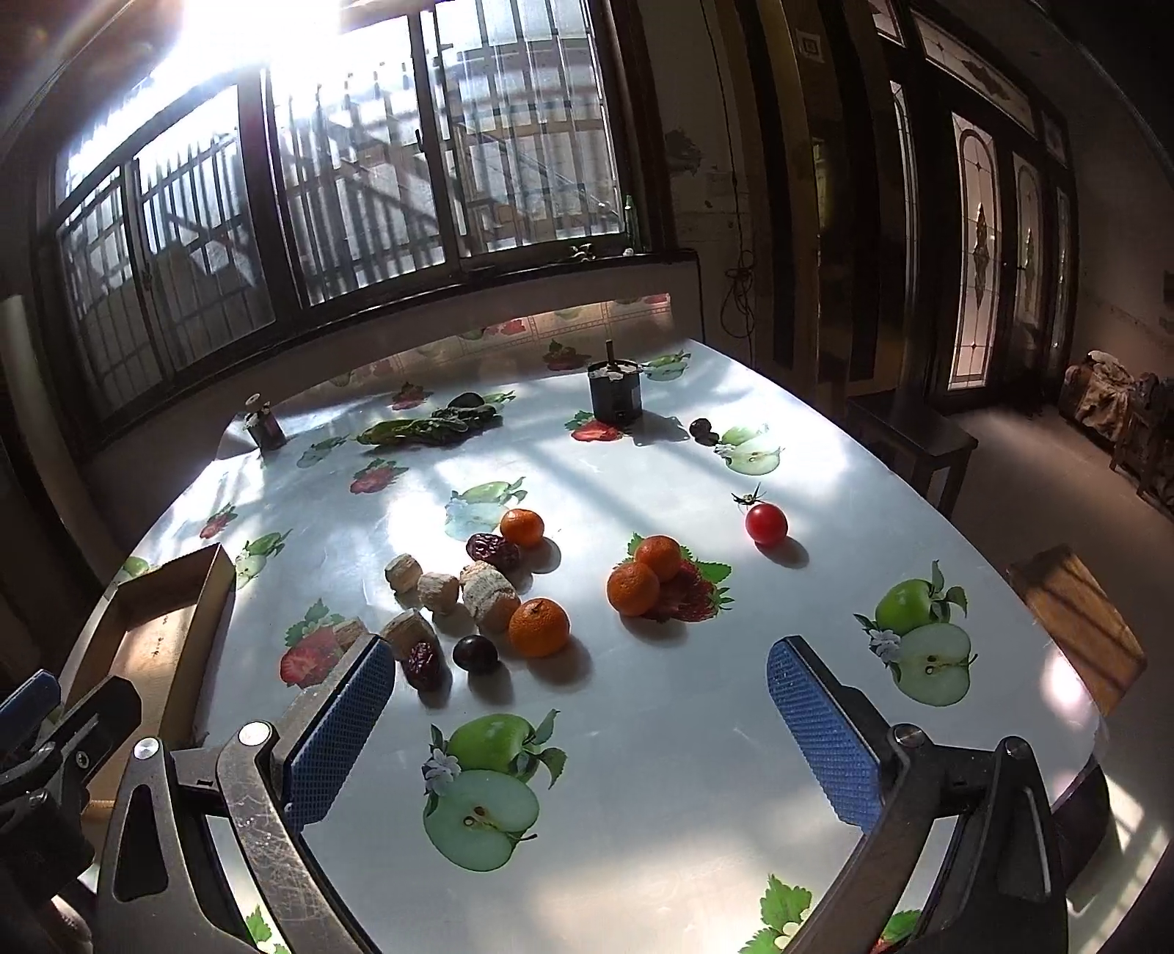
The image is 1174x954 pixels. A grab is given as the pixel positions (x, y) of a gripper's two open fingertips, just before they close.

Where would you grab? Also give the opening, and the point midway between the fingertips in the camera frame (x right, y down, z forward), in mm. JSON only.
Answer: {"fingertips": [[534, 688], [547, 594]], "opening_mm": 73, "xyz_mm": [-24, 79, 264]}

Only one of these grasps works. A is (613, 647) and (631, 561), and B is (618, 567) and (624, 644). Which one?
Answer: B

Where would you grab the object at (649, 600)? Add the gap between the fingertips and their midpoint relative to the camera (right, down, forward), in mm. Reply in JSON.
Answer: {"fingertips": [[588, 598], [679, 601]], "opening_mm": 58, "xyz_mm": [34, 59, 278]}

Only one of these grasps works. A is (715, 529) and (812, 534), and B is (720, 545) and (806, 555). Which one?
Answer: A

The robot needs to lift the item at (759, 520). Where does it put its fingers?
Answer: [[723, 531], [806, 542]]

